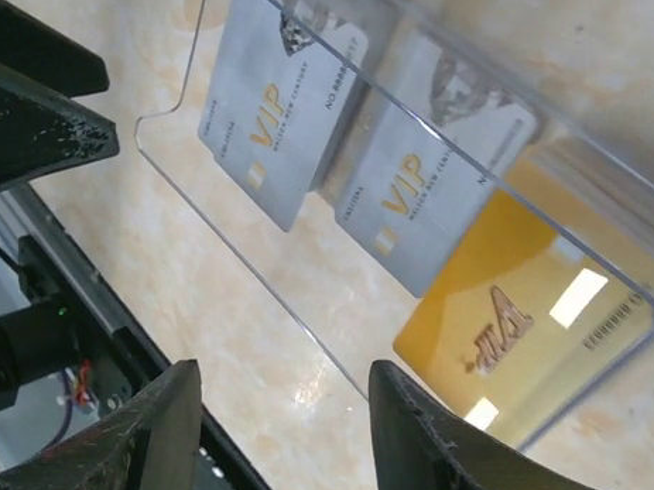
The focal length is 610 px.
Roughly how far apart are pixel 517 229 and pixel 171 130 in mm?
237

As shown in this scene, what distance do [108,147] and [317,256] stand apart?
0.120 meters

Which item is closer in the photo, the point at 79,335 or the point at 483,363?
the point at 483,363

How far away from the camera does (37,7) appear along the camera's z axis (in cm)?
43.0

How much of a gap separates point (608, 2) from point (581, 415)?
5.45 inches

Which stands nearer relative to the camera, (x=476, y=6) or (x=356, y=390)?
(x=476, y=6)

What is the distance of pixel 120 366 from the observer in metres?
0.474

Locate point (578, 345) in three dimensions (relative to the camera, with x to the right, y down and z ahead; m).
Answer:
(0.071, 0.028, 0.173)

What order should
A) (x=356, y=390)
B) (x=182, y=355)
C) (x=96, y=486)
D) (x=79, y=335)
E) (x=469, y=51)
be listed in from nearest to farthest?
(x=96, y=486)
(x=469, y=51)
(x=356, y=390)
(x=182, y=355)
(x=79, y=335)

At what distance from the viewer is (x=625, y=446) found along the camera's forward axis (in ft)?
0.701

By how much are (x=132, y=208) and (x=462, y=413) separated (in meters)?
0.284

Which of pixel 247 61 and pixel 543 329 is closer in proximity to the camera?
pixel 543 329

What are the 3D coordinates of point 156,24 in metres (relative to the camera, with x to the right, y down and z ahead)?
(-0.094, -0.120, 0.338)

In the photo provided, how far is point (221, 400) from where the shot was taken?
1.313 feet

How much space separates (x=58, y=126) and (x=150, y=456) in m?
0.141

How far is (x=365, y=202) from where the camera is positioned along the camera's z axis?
264 millimetres

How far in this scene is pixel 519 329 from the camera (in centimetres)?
18.5

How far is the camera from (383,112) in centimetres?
24.7

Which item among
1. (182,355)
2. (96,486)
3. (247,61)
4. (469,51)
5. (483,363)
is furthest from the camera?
(182,355)

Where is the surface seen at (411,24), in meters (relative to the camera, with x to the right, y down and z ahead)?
(0.031, -0.080, 0.229)

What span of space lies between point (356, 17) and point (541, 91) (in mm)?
82

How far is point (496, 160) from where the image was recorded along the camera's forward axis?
214mm

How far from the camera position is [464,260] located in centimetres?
19.3
